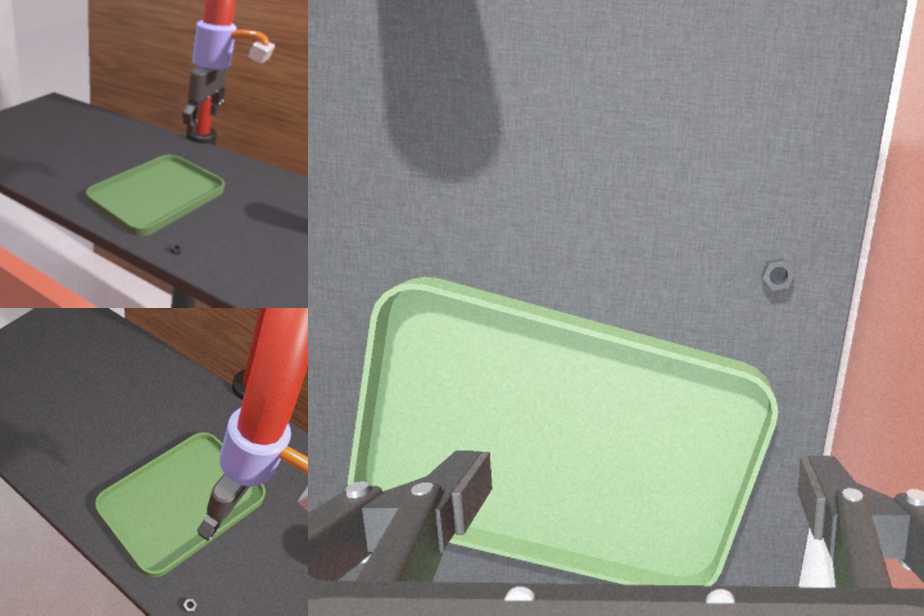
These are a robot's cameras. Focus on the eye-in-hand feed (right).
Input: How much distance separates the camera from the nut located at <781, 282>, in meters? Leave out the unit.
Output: 0.371
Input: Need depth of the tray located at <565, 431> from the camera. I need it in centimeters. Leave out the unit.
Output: 42.6
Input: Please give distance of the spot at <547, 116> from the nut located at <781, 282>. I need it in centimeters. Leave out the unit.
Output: 19.1
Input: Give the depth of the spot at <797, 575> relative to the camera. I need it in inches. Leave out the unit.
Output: 17.4
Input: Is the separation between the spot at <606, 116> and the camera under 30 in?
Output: Yes.
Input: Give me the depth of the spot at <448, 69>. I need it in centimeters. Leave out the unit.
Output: 36.8
